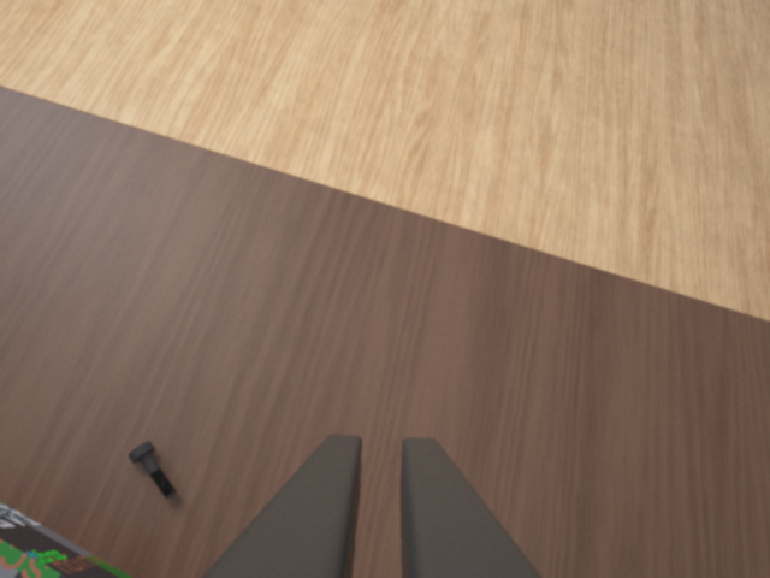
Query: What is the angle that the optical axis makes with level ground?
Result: 64°
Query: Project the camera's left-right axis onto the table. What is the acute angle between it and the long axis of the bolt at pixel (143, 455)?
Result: 49°
